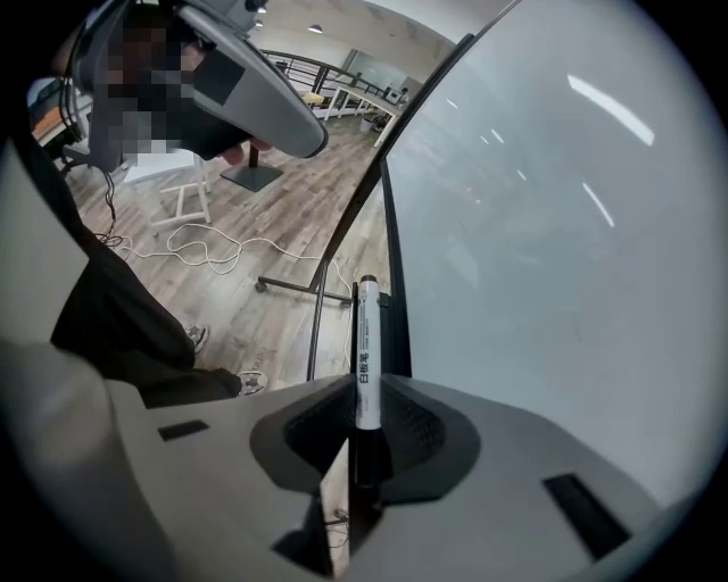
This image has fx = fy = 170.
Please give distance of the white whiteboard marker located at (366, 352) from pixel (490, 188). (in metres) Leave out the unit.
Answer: 0.142
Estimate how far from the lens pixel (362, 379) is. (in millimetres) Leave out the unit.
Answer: 111
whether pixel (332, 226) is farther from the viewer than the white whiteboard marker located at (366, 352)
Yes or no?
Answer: yes
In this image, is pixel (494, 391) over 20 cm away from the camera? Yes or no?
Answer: no
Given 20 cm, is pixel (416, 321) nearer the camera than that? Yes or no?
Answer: yes
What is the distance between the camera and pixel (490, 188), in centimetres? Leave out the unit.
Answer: 9.1
